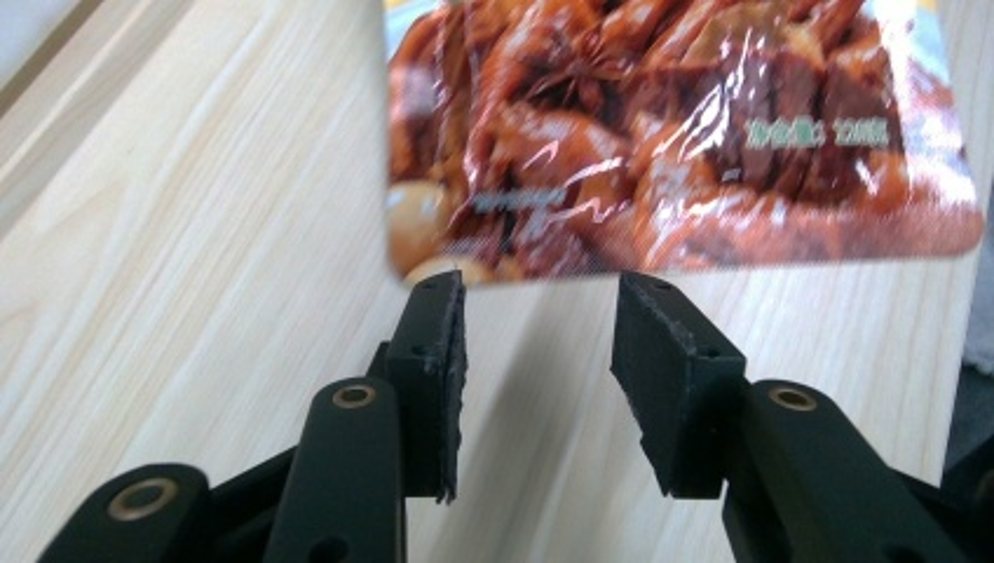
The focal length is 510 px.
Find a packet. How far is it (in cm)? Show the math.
Pixel: (650, 134)
Edges: (390, 144), (957, 125)
Apparent span = sqrt((957 - 390)**2 + (144 - 125)**2) = 567 px
True span ~ 16.2 cm
Distance from the camera = focal length * true span / apparent span = 510 * 16.2 / 567 = 14.6 cm
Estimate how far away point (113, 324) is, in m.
0.141
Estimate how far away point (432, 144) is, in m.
0.148
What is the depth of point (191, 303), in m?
0.142
